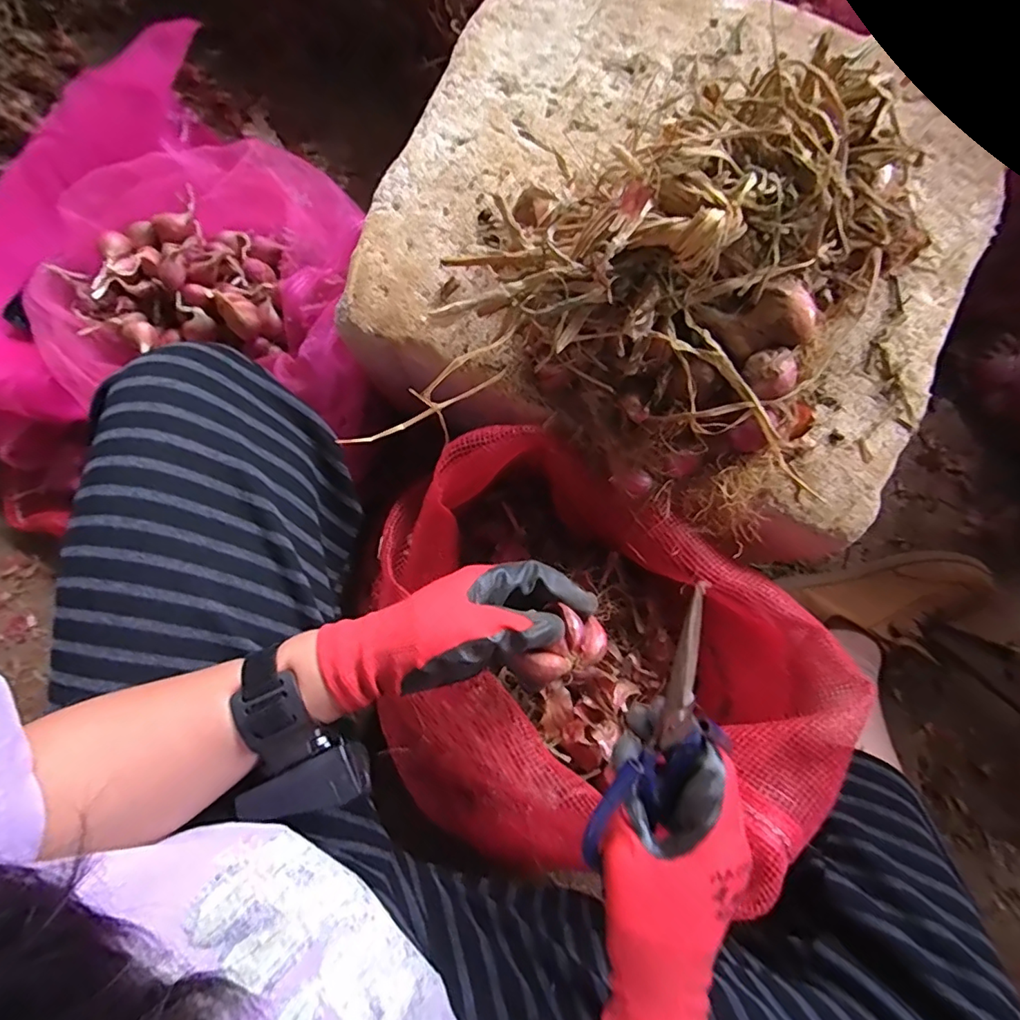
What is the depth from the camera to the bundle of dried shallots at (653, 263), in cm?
33.6
